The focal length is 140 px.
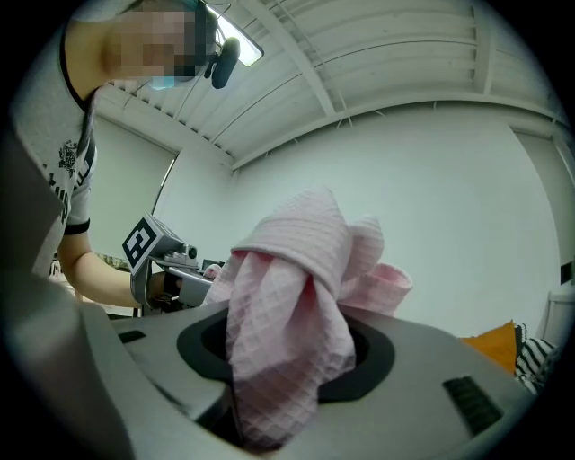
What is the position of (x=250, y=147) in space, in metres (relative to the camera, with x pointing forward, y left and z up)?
(2.136, 0.667, 1.407)

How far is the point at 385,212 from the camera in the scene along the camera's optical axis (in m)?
0.94

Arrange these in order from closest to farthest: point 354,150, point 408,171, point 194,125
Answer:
point 408,171
point 354,150
point 194,125

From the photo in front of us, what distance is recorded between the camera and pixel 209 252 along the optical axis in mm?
2020

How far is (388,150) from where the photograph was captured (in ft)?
3.35

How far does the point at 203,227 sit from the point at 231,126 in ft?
5.41

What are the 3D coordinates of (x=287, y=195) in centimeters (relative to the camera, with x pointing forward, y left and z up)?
(159.3, 1.5, 39.0)

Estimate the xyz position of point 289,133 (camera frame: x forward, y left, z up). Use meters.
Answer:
(1.609, -0.019, 1.270)

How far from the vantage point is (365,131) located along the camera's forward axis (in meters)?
1.21

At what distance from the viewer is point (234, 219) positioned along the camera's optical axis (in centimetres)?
206.4

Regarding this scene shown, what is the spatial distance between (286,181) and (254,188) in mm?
601

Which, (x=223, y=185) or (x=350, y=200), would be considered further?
(x=223, y=185)

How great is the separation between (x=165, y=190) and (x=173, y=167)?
39.0cm

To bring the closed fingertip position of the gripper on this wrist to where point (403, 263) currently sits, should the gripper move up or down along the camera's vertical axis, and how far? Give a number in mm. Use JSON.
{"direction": "down", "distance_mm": 195}

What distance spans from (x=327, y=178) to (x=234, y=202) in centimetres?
158.4

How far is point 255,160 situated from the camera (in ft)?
7.43

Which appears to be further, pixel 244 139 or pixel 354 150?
pixel 244 139

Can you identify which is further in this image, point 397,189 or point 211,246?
point 211,246

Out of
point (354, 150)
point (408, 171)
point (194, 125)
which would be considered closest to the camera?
point (408, 171)

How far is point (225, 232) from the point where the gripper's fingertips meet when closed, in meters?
2.26

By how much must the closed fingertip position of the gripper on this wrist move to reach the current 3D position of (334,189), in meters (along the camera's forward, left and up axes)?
(1.151, -0.457, 0.432)

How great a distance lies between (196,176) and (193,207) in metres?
0.52

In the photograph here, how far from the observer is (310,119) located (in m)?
1.47

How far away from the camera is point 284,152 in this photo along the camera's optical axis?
1867 mm

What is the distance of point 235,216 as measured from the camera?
2.08 m

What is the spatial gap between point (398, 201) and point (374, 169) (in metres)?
0.39

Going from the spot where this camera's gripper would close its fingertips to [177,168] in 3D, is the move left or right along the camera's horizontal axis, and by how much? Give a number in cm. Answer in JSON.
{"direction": "left", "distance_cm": 169.5}
